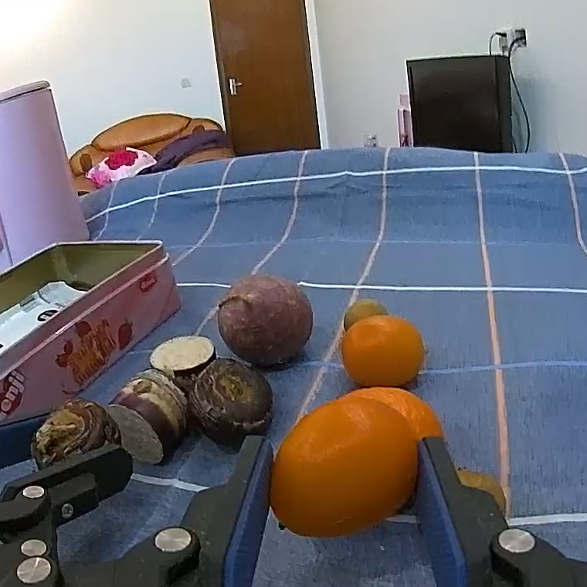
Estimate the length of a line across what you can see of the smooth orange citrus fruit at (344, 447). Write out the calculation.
Actual span ≈ 3.4 cm
Edges: (344, 398), (344, 534)
Span in pixels = 534 - 398 = 136 px
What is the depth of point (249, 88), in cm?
391.2
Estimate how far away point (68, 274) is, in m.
0.370
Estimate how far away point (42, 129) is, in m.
0.424
